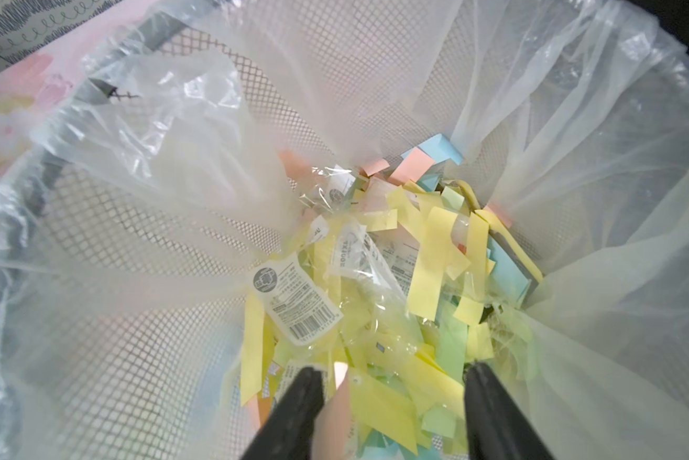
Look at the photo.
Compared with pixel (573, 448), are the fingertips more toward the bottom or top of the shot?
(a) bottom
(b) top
b

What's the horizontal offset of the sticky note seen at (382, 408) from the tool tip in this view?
left by 0.2 inches

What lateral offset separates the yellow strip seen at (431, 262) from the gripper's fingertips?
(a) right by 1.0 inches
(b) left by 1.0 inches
a

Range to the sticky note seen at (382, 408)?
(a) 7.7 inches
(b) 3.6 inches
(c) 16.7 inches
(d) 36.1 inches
a

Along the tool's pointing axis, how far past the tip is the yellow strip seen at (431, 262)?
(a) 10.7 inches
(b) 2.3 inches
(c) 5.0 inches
c

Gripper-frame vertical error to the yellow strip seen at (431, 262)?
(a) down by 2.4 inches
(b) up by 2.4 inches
a

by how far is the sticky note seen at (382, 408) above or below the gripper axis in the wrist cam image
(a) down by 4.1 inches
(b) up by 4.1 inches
a

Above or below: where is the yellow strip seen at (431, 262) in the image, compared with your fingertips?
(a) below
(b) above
b

